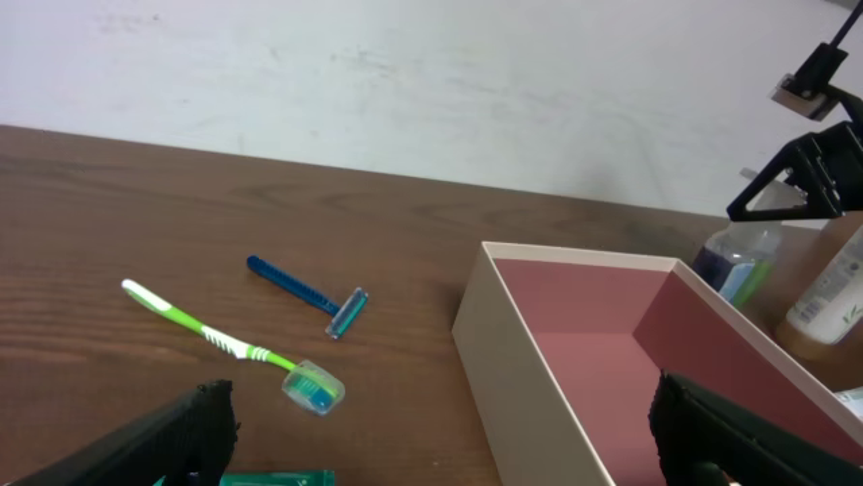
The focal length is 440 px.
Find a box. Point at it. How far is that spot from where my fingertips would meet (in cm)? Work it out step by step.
Where the fingertips would meet: at (430, 399), depth ≈ 9.5 cm
Box: at (580, 317), depth ≈ 40.8 cm
Forward = object depth - fingertip depth = 40.8 - 9.5 = 31.3 cm
Right of the fingertips ≈ 13.6 cm
Down from the fingertips ≈ 3.5 cm
Total distance = √(forward² + right² + down²) = √(31.3² + 13.6² + 3.5²) = 34.3 cm
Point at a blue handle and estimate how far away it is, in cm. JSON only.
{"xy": [259, 265], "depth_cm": 38.1}
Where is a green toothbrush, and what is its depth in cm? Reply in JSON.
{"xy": [313, 386], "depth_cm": 28.8}
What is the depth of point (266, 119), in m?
0.553
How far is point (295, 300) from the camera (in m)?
0.369
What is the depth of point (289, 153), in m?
0.583
